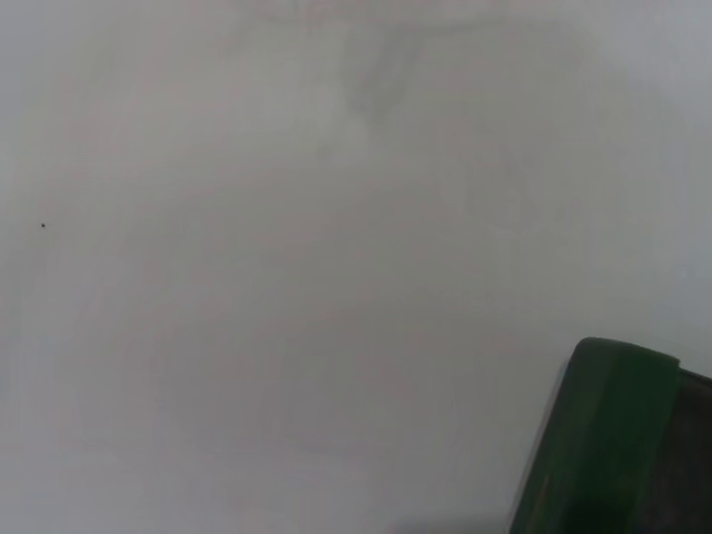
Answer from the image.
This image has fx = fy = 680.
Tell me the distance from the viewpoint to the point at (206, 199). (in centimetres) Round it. 34 centimetres
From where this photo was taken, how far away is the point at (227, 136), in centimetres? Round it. 34 centimetres
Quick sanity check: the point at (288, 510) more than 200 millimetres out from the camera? Yes
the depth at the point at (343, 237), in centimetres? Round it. 31 centimetres
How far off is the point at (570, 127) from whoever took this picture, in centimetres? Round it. 28 centimetres
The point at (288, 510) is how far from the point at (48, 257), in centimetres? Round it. 20 centimetres
